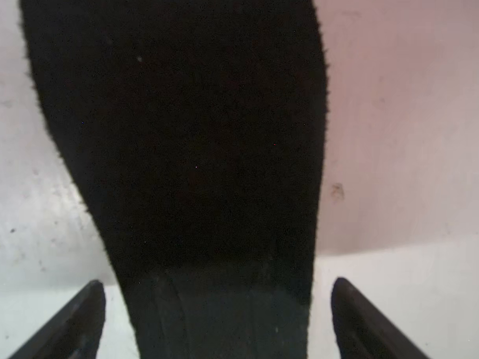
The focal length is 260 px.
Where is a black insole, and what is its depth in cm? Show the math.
Location: (174, 91)
Endpoints: (60, 152), (325, 127)
Apparent span = √((325 − 60)² + (152 − 127)²) = 266 px
Actual span ≈ 8.6 cm
Depth = focal length × actual span ÷ apparent span = 260 × 8.6 ÷ 266 = 8.4 cm
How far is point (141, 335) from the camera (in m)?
0.11
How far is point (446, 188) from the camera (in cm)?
10.5
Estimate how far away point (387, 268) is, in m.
0.12
